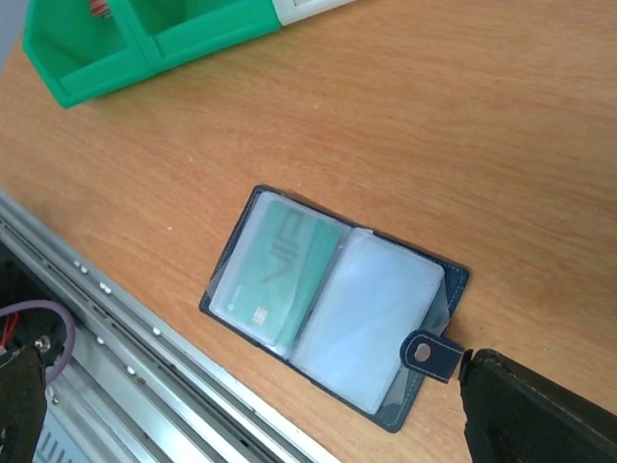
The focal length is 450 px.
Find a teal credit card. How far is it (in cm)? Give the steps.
Location: (265, 300)
Edge pixels: (248, 334), (303, 208)
Size in the image = √((303 - 248)² + (334 - 208)²) = 137 px
Real size ≈ 9.2 cm
Depth = focal length × real size / size in the image = 450 × 9.2 / 137 = 30.2 cm
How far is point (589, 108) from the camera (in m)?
0.25
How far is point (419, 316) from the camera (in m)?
0.26
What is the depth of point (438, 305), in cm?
25.4
